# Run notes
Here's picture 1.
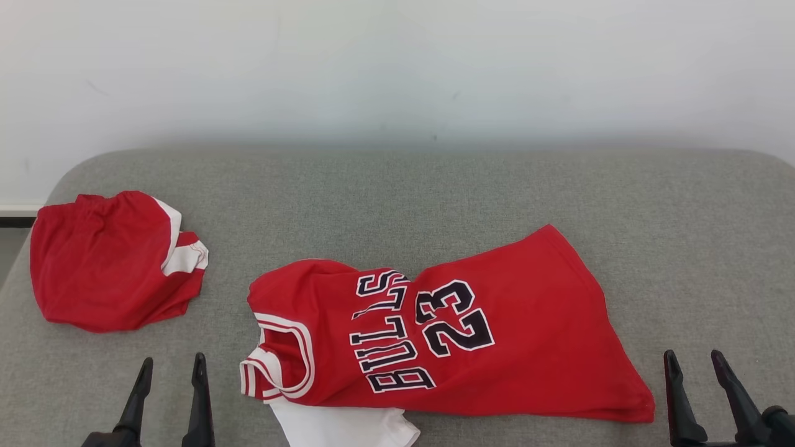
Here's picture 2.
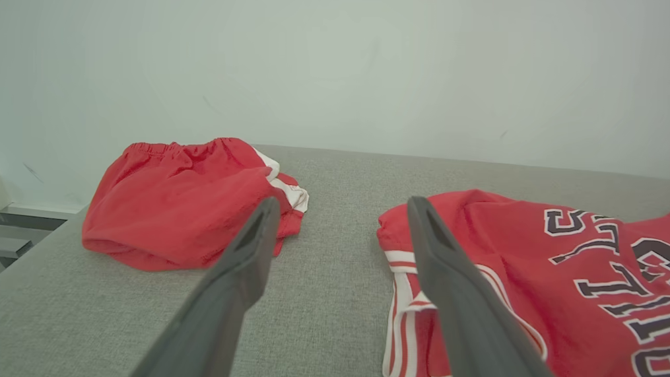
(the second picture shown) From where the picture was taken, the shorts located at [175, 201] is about 28 centimetres away.
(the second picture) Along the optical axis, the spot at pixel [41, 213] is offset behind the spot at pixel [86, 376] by 58 centimetres.
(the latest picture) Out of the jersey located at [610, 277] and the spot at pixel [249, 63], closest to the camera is the jersey located at [610, 277].
